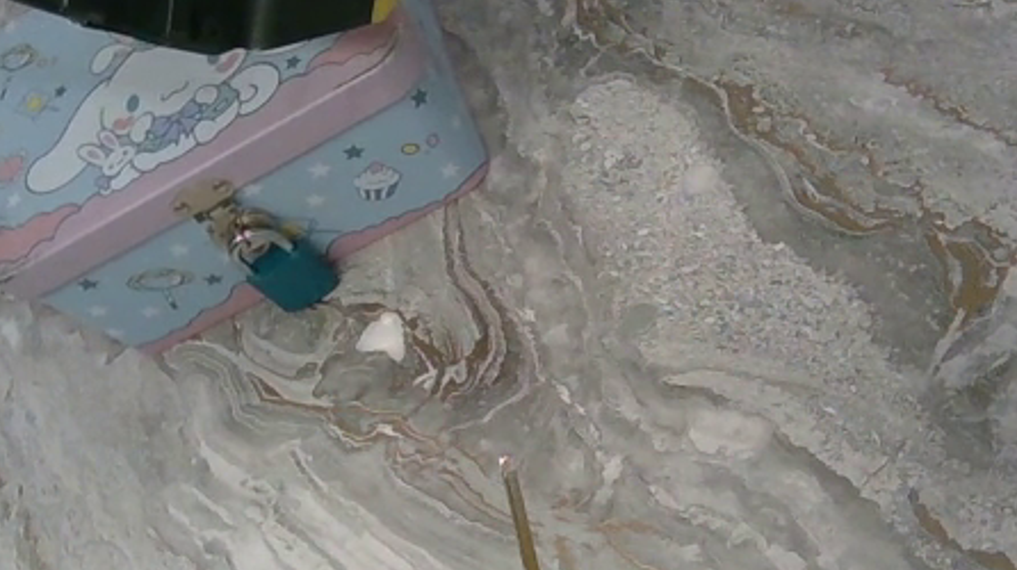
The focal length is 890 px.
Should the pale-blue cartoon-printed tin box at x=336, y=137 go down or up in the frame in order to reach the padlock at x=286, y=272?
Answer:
Down
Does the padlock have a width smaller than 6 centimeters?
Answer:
Yep
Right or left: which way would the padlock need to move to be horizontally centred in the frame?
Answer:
Right
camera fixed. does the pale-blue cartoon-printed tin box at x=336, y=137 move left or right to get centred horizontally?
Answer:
Right
